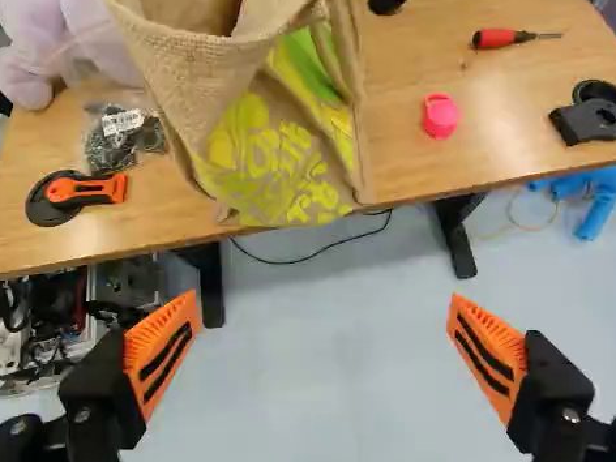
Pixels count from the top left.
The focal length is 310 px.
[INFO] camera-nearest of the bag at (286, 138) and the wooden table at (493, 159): bag
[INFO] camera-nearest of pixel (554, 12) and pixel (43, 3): pixel (43, 3)
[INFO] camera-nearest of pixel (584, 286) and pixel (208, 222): pixel (208, 222)
